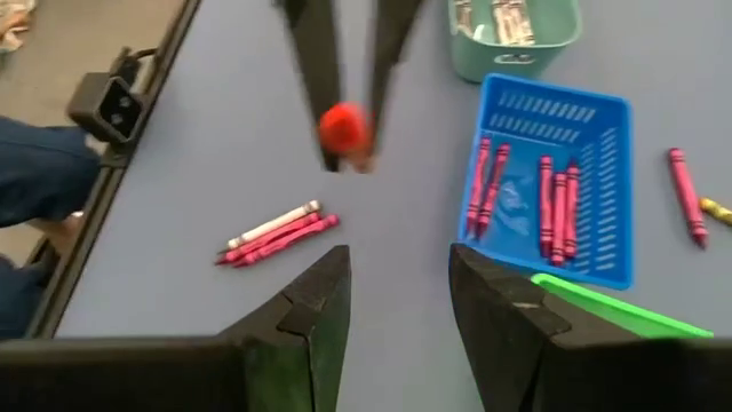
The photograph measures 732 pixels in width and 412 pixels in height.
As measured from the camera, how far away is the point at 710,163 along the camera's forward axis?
32.6cm

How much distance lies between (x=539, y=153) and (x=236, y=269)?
278mm

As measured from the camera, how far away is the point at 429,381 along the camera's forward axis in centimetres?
26.2

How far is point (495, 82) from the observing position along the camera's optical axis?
0.30 metres

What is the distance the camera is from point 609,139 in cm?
29.0

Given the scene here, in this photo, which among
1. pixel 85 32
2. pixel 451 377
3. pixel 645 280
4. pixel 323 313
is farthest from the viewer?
pixel 85 32

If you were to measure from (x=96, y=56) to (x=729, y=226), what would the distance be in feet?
6.22

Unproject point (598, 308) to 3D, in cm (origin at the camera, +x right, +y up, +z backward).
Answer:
(14.9, -6.6, -23.4)

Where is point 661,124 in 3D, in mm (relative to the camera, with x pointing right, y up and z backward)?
(277, 75, -342)

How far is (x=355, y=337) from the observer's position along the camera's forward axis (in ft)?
0.90

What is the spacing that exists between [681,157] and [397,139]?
24.6 centimetres

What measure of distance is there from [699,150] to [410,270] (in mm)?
286

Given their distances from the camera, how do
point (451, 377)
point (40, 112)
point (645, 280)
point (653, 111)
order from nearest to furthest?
point (451, 377)
point (645, 280)
point (653, 111)
point (40, 112)

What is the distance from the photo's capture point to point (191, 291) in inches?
11.41

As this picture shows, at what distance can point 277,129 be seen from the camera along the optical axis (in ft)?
1.14

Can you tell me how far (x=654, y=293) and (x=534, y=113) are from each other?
0.17 meters

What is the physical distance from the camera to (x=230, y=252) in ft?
0.96

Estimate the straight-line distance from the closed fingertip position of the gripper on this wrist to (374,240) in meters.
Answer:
0.19

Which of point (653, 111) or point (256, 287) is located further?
point (653, 111)

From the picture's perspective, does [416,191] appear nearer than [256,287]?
No

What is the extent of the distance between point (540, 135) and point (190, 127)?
0.32 m

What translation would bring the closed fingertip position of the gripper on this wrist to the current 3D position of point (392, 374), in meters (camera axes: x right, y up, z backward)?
(0.010, -0.103, -0.155)

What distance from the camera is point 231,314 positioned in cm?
28.2

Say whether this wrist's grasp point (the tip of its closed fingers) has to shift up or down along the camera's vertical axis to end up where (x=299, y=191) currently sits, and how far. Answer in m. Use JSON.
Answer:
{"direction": "up", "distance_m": 0.030}

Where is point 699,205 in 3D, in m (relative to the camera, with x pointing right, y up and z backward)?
(0.280, -0.001, -0.307)

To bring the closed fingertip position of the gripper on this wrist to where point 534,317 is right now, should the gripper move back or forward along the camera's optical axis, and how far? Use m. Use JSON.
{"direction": "back", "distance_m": 0.045}
